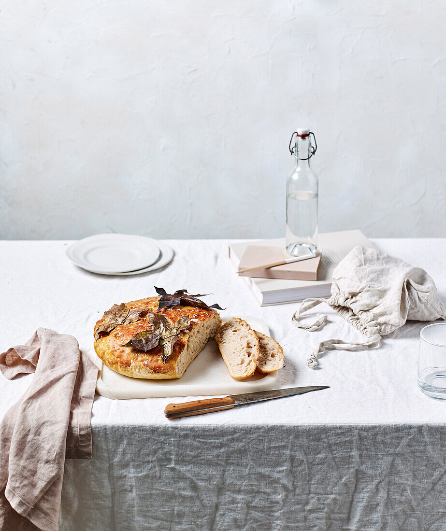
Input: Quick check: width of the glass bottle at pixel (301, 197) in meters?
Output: ~0.06 m.
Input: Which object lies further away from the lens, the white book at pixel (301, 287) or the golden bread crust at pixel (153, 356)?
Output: The white book.
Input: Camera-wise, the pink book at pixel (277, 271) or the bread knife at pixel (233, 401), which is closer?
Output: The bread knife.
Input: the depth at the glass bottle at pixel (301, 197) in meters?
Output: ~1.43 m.
